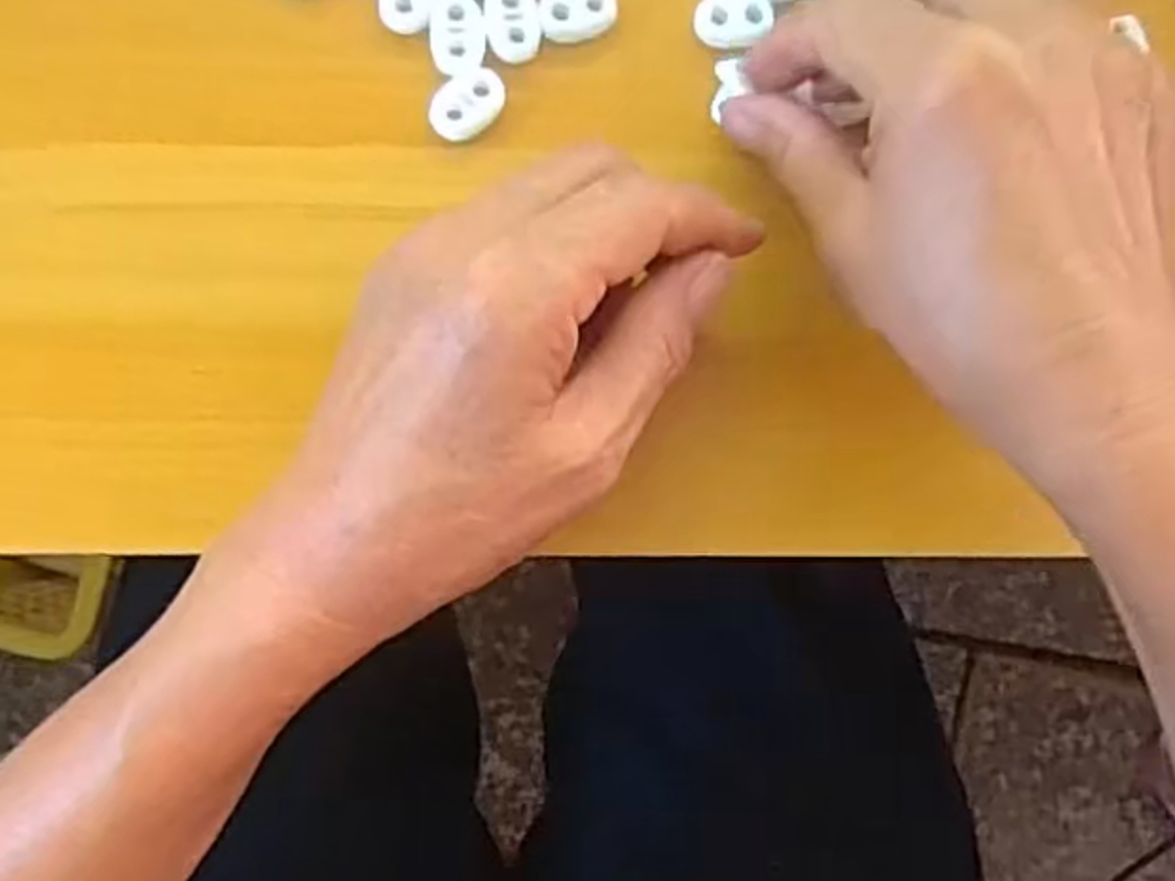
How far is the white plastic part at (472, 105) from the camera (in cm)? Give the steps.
Endpoints: (429, 105), (505, 105)
Actual size ~ 2.1 cm
Size in pixels = 505 - 429 = 76 px
Focal length ~ 1120 px
Depth = focal length * actual size / size in pixels = 1120 * 2.1 / 76 = 30.9 cm
